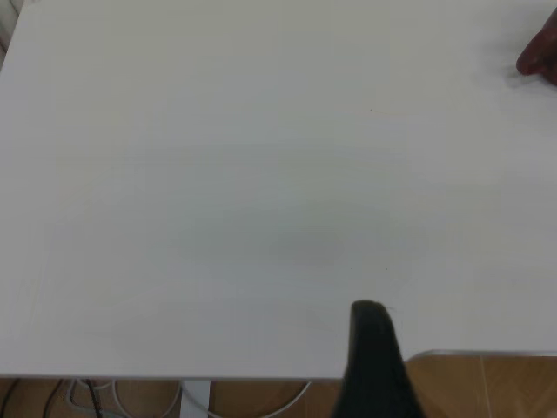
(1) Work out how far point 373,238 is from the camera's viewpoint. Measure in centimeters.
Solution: 49.7 cm
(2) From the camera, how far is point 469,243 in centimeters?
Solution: 49.5 cm
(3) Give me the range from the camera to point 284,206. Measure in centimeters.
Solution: 51.2 cm
